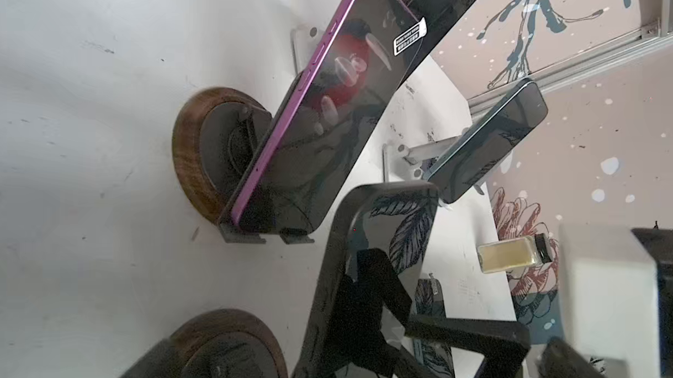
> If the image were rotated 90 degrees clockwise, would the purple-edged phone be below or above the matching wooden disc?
below
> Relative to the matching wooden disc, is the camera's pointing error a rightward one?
yes
